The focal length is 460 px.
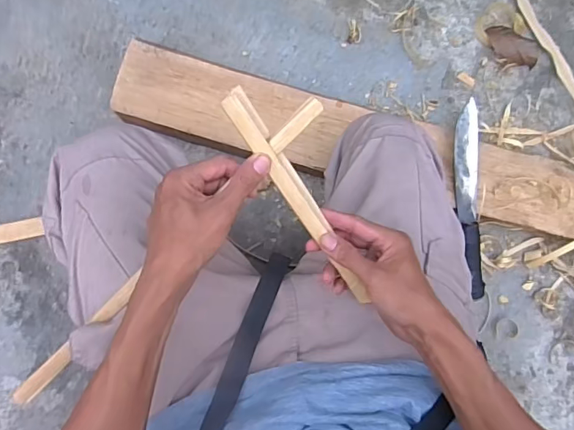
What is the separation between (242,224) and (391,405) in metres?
0.406

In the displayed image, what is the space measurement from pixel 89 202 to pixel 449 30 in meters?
0.640

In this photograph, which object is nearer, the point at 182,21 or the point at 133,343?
the point at 133,343

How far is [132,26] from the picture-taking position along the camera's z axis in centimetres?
76.6

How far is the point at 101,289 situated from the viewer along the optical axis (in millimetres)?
482

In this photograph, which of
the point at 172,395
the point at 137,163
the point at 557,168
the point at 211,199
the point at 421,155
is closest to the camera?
the point at 211,199

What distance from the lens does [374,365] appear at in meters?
0.449

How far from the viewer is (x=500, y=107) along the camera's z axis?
0.775 meters

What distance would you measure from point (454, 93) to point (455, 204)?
206mm

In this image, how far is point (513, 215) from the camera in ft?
2.315

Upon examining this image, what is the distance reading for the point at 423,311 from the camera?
405mm

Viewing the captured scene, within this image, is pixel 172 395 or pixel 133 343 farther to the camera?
pixel 172 395

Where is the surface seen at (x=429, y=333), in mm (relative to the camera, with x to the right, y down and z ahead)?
(129, 107, 401)

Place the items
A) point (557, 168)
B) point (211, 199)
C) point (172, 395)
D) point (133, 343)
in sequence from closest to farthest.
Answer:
point (133, 343)
point (211, 199)
point (172, 395)
point (557, 168)

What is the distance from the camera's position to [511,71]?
0.782 m

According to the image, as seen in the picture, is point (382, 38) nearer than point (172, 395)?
No

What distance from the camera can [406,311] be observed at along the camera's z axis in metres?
0.410

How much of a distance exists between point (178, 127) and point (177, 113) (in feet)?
0.069

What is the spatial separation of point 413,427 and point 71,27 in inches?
29.56

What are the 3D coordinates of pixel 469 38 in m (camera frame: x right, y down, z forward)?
(0.317, -0.305, 0.779)

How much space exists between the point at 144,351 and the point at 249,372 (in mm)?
134

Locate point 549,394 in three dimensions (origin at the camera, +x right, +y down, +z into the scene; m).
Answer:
(0.447, 0.305, 0.736)

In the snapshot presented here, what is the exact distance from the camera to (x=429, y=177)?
57.4 cm
